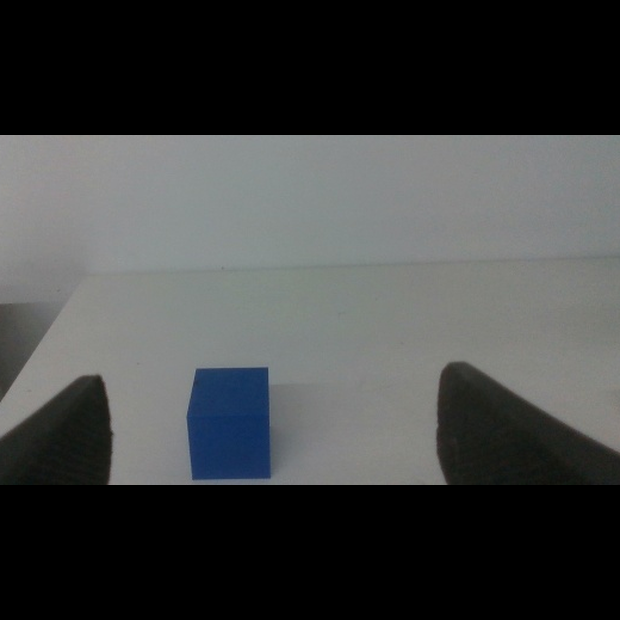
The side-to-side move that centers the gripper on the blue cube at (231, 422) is 0.8 inches left.
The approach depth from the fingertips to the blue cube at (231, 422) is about 6.6 inches.
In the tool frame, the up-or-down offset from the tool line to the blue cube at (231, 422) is 5.0 inches down.
